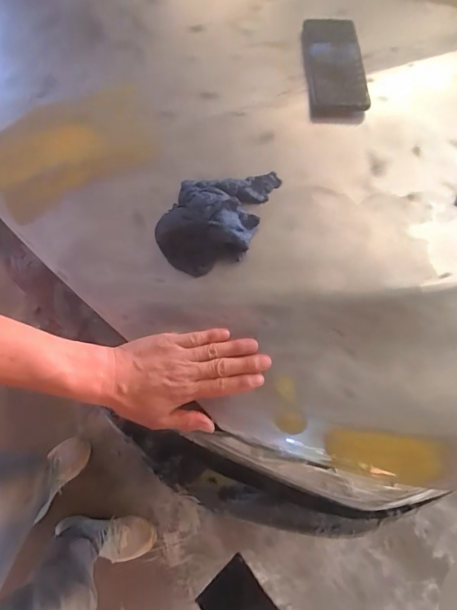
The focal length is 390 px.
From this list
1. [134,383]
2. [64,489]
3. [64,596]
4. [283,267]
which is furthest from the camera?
[64,489]

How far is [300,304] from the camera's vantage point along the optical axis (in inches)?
18.31

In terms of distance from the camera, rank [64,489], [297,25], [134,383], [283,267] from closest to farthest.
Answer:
[134,383], [283,267], [297,25], [64,489]

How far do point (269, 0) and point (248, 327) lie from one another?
1.789 ft

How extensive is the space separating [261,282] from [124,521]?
1081 mm

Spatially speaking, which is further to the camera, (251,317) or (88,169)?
(88,169)

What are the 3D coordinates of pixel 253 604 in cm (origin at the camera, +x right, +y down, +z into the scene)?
(2.7, 31.8, 42.5)

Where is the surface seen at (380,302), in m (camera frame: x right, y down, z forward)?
(0.178, -0.003, 0.456)

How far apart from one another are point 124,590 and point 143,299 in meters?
1.174

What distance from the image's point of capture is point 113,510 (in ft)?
4.249

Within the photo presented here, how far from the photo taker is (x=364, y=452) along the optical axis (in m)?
0.451

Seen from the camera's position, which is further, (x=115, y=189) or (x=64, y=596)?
(x=64, y=596)

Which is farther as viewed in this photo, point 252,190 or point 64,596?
point 64,596

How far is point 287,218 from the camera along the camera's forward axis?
495mm

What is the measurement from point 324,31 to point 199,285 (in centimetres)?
42.9

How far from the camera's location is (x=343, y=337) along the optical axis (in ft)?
1.509

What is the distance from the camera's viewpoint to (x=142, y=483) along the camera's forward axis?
1.320 m

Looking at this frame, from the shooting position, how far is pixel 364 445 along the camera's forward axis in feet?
1.465

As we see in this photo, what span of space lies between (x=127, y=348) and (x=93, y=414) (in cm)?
105.1

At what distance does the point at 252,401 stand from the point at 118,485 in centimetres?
106.3

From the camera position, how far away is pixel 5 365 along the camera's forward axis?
0.377m

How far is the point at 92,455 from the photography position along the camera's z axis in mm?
1323

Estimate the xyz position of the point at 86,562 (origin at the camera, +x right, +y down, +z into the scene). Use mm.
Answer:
(-335, 608, 943)
